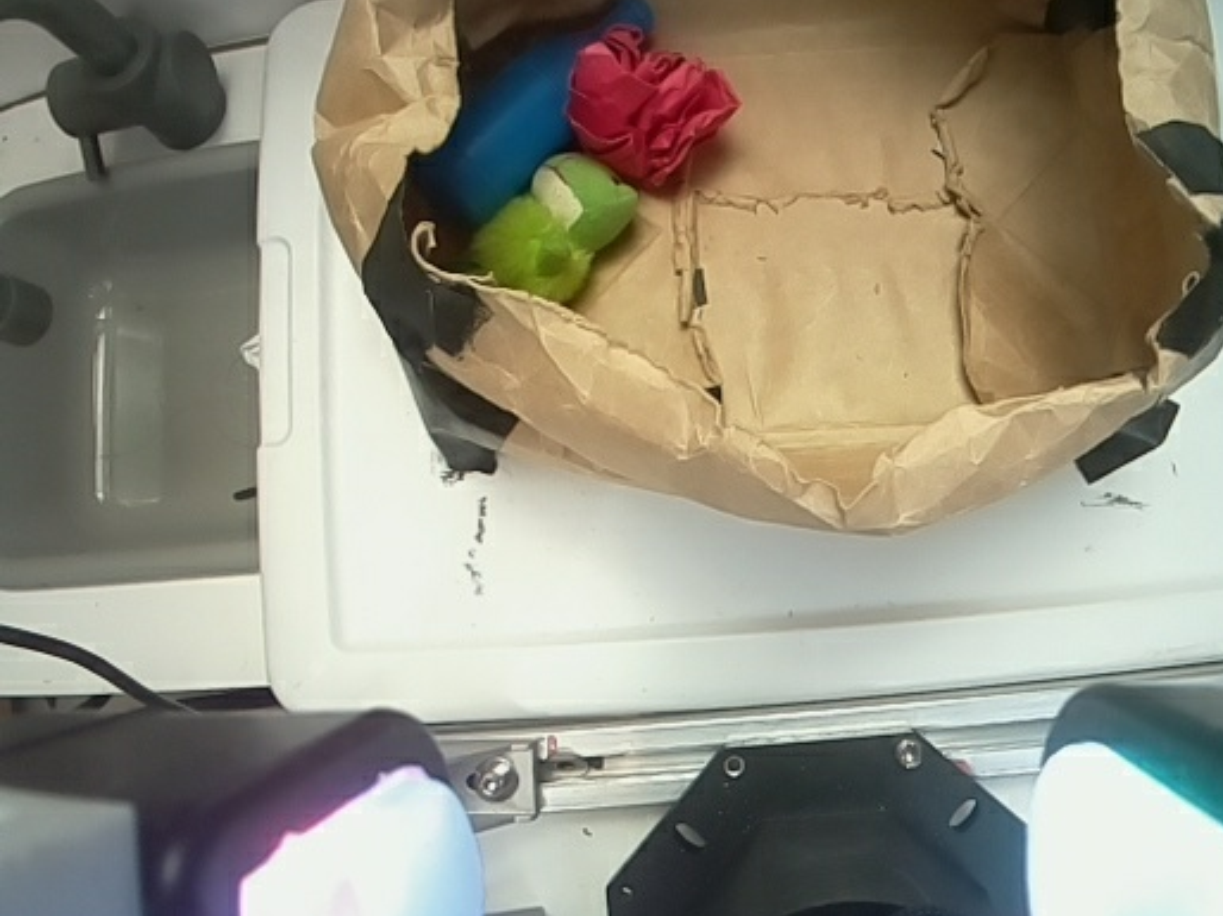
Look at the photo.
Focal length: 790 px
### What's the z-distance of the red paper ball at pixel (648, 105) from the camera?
26.4 centimeters

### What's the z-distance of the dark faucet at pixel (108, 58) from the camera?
28.0 centimeters

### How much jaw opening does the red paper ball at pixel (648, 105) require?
4.9 centimeters

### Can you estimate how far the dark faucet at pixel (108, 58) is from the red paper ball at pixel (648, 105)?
21.9 centimeters

